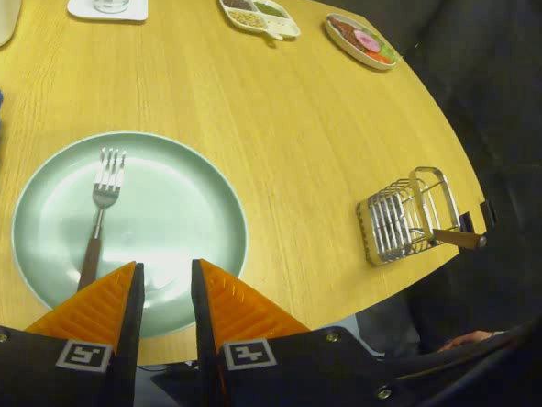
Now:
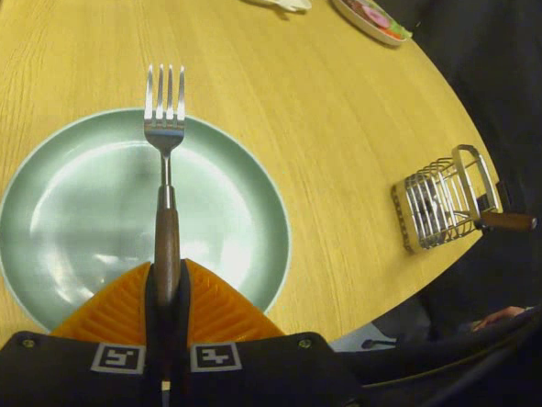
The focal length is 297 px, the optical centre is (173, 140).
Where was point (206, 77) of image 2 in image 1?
[191, 102]
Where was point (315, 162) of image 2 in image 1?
[281, 179]
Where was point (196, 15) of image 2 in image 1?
[189, 44]
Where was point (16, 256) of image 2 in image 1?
[27, 248]
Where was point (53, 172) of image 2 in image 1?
[58, 181]
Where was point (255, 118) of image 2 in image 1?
[230, 140]
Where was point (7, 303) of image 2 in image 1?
[12, 282]
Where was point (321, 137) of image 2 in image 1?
[290, 158]
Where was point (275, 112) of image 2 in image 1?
[250, 135]
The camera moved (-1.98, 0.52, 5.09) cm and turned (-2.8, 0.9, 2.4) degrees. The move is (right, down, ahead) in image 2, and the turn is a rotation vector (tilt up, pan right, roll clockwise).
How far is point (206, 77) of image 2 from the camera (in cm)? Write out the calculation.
Same point in image 1: (191, 102)
Lens distortion: too large to triangulate
Depth by eye ~ 29.4 cm
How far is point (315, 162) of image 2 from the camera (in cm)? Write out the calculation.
Same point in image 1: (281, 179)
Lens distortion: too large to triangulate
Depth by eye ~ 25.9 cm
